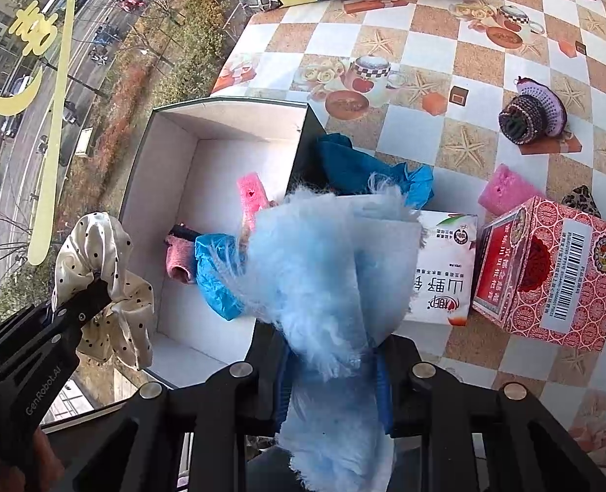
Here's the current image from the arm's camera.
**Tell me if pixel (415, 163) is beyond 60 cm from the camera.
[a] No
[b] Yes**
[a]

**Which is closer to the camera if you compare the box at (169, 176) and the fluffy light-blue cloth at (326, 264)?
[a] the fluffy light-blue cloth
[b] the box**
[a]

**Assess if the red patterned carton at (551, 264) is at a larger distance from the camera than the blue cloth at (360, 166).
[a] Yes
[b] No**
[b]

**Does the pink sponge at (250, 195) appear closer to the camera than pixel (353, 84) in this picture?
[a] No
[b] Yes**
[b]

